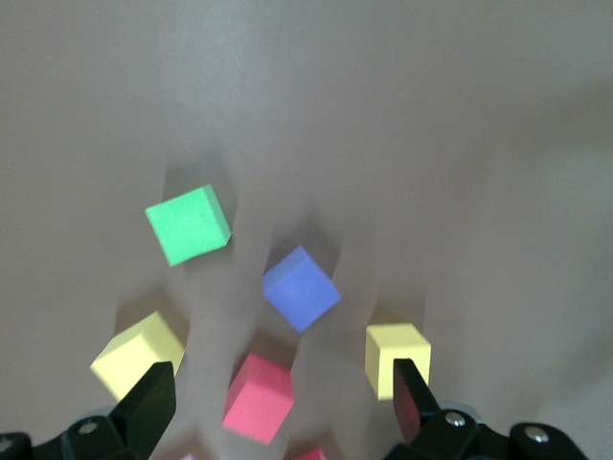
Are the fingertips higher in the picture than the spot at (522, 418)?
yes
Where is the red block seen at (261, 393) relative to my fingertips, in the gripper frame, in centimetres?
left 3.9 cm, down 14.5 cm, forward 22.7 cm
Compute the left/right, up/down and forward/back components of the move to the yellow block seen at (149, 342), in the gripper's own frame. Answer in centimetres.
left 15.4 cm, down 8.2 cm, forward 21.6 cm
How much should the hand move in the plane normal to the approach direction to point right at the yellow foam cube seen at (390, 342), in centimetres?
right 10.8 cm, down 9.9 cm
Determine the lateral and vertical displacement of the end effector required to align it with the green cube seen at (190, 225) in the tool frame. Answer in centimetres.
left 10.4 cm, up 4.2 cm
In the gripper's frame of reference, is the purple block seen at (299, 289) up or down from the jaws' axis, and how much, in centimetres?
down 2.8 cm
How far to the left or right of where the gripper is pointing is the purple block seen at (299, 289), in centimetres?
right 0.3 cm
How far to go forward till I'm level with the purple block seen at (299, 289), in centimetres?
approximately 22.5 cm
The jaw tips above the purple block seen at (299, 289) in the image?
no
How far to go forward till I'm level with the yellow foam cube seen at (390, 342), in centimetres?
approximately 25.5 cm
